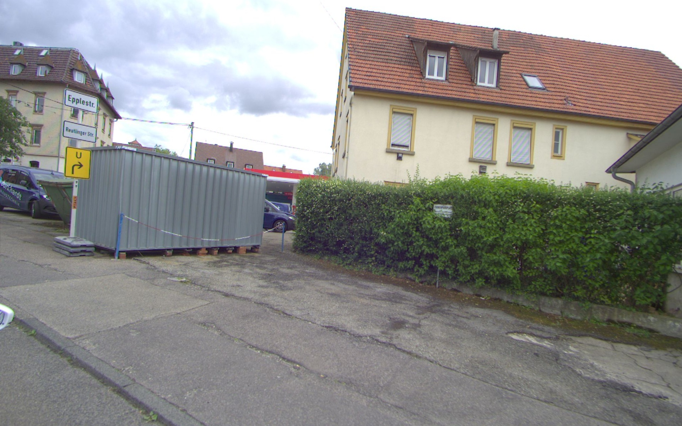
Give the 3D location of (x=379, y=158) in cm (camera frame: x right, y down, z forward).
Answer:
(152, -256, 1451)

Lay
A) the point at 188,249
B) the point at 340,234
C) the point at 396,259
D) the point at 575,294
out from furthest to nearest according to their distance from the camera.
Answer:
1. the point at 340,234
2. the point at 396,259
3. the point at 188,249
4. the point at 575,294

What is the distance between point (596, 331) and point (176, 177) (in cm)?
881

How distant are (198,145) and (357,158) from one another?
6024 cm

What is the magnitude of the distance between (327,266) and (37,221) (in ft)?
33.7

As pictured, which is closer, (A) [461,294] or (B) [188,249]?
(A) [461,294]

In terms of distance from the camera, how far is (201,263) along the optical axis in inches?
304

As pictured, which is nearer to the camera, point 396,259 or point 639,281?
point 639,281

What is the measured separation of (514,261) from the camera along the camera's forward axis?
7534 millimetres

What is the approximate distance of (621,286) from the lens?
6.84m

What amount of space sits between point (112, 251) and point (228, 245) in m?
2.78

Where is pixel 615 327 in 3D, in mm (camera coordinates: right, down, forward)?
(4951, 1826, 6364)

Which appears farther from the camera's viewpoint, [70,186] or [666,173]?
[70,186]

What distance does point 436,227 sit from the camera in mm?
8324

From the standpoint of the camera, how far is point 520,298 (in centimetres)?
738

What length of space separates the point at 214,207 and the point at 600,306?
864 cm

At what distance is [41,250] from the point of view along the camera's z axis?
7.13 meters

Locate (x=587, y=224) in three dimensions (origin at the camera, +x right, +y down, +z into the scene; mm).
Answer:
(4707, 44, 6741)

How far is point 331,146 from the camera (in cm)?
2462

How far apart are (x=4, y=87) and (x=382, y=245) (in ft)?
157

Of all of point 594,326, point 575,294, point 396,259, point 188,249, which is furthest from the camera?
point 396,259

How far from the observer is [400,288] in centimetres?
788

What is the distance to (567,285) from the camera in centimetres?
709
